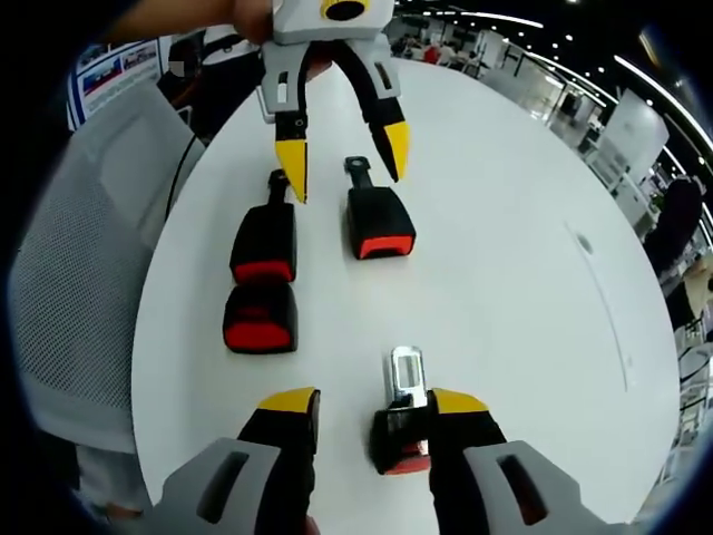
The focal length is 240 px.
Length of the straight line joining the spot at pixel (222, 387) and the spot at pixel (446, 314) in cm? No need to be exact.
Around 19 cm

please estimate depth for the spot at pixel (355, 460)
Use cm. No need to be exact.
Around 13 cm

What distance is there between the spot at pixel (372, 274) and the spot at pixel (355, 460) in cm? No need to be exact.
Around 15 cm

